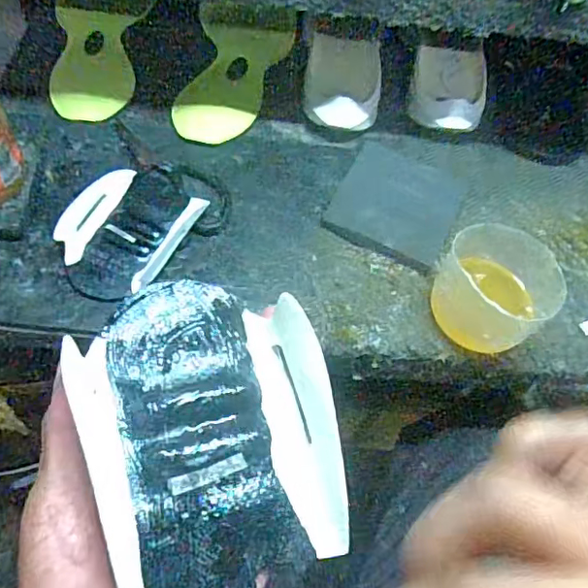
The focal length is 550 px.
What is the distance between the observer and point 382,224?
0.55 metres

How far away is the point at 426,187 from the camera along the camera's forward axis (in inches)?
22.61

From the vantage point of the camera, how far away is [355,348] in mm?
487

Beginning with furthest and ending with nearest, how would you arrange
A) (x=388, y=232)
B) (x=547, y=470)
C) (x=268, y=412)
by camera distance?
(x=388, y=232), (x=268, y=412), (x=547, y=470)

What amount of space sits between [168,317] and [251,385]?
4.9 centimetres

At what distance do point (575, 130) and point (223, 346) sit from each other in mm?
525

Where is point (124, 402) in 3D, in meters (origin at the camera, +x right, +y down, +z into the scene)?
(-0.071, 0.045, 0.230)

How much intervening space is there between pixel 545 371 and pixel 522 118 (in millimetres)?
276

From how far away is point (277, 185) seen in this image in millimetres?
582

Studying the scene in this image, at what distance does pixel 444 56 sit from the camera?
2.118 feet

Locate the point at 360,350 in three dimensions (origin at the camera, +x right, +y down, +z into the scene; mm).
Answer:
(59, 50, 487)

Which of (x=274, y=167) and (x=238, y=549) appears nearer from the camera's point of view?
(x=238, y=549)

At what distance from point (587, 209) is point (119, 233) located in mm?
481

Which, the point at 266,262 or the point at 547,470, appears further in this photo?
the point at 266,262

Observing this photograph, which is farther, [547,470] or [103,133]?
[103,133]

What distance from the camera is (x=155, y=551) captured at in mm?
208

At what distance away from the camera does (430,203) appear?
1.854ft

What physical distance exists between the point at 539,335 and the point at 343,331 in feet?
0.59

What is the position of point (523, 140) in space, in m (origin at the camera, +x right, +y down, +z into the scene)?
(0.251, -0.168, 0.601)

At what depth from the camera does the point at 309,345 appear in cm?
24.8

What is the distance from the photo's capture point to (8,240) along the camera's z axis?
1.670ft

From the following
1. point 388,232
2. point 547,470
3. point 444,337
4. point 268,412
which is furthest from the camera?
point 388,232

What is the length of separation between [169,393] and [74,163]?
1.354ft
